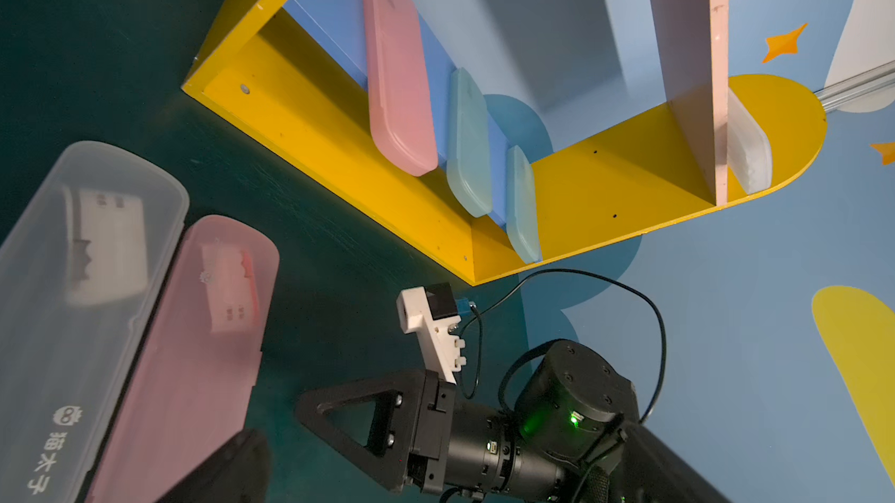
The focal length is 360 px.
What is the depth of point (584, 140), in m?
0.644
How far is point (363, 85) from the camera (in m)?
0.319
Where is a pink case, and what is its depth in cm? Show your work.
Position in the image: (182, 414)
Opposite edges: (138, 363), (247, 403)
Size in the image = sqrt((247 - 138)^2 + (403 - 363)^2) = 116 px
Real size: about 7.7 cm
Distance = focal length * real size / size in the image = 360 * 7.7 / 116 = 23.9 cm
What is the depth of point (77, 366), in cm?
20.4
